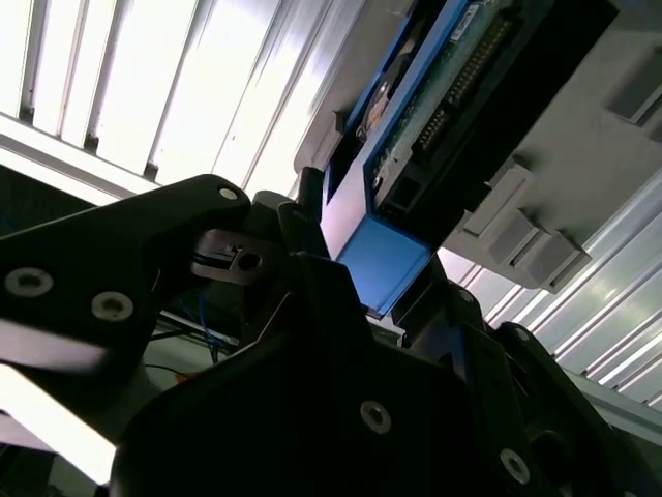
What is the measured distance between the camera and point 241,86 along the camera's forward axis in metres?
0.242

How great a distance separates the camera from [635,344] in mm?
344

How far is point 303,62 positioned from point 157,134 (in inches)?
4.04

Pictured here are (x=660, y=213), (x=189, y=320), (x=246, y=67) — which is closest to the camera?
(x=246, y=67)

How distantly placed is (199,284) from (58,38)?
21.2 cm

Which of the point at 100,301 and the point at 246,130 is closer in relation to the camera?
the point at 100,301

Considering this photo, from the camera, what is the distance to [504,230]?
27.2cm

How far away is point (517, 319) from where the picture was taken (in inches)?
13.06

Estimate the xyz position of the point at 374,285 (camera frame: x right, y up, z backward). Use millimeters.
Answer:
(13, -11, -121)

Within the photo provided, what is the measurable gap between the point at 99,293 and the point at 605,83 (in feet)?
0.901

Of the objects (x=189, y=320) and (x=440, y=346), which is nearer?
(x=440, y=346)

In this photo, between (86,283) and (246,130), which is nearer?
(86,283)

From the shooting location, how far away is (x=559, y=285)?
0.910ft

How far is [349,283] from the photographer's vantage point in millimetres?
93

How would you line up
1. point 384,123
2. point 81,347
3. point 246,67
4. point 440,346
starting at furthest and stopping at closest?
point 246,67 > point 384,123 > point 440,346 > point 81,347

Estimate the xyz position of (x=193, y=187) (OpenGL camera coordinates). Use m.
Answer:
(-0.034, 0.015, -0.103)

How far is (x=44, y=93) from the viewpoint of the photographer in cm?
24.5

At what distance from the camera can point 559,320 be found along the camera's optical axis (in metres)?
0.331

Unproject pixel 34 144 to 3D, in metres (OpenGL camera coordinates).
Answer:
(-0.191, 0.066, -0.261)

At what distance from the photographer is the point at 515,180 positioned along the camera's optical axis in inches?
9.99

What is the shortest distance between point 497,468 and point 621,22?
25.1 cm

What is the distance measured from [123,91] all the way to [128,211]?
198 mm

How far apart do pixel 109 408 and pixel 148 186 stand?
0.789 feet
